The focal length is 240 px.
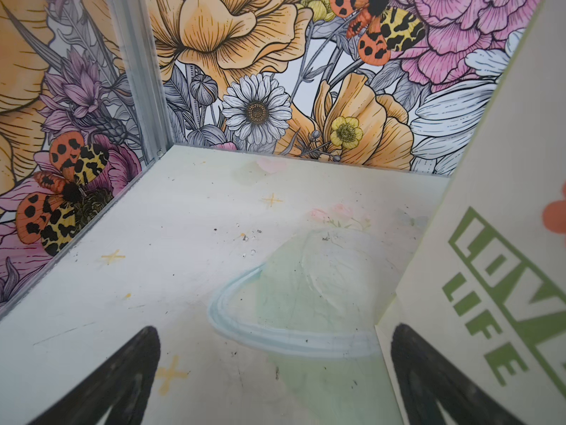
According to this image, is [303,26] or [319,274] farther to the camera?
[303,26]

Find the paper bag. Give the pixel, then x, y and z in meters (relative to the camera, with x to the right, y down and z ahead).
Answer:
(519,257), at (0.095, 0.017, 0.099)

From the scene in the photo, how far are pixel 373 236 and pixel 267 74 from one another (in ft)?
0.972

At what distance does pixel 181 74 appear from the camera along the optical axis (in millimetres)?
409

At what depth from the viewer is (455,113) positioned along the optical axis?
404 millimetres

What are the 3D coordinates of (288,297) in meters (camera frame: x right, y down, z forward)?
(0.004, 0.076, 0.232)

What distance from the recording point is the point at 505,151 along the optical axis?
10.6cm

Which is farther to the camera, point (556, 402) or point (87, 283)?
point (87, 283)

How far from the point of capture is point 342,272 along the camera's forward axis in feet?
0.854

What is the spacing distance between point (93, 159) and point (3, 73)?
0.423ft

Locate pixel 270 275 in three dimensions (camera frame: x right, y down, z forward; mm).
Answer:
(-13, 60, 249)

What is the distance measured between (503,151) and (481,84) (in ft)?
1.248

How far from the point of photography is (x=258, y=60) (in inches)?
15.14

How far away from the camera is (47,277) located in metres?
0.223

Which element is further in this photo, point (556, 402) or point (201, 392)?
point (201, 392)

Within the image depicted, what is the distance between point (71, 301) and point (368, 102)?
1.515ft

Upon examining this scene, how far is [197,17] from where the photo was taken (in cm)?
35.7

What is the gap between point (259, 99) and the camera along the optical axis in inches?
16.59
